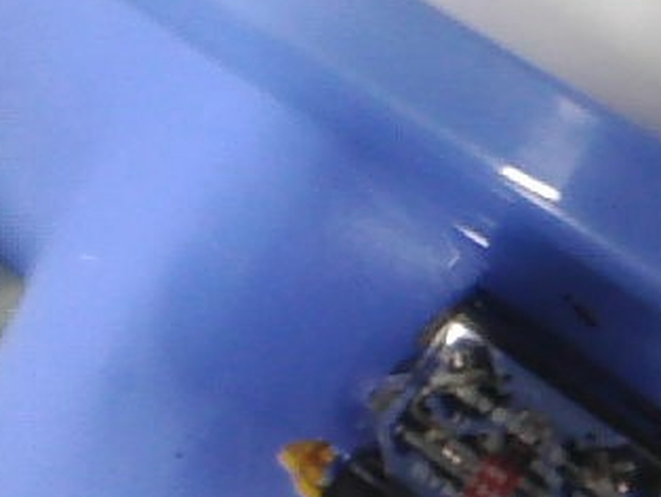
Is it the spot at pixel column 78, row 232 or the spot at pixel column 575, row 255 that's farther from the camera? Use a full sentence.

Out of the spot at pixel column 78, row 232 and the spot at pixel column 575, row 255, the one further from the camera is the spot at pixel column 78, row 232.

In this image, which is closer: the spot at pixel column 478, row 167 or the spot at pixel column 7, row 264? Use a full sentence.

Depth-wise, of the spot at pixel column 478, row 167 and the spot at pixel column 7, row 264, the nearer is the spot at pixel column 478, row 167.

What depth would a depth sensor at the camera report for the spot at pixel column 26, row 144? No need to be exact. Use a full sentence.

The depth of the spot at pixel column 26, row 144 is 0.18 meters.

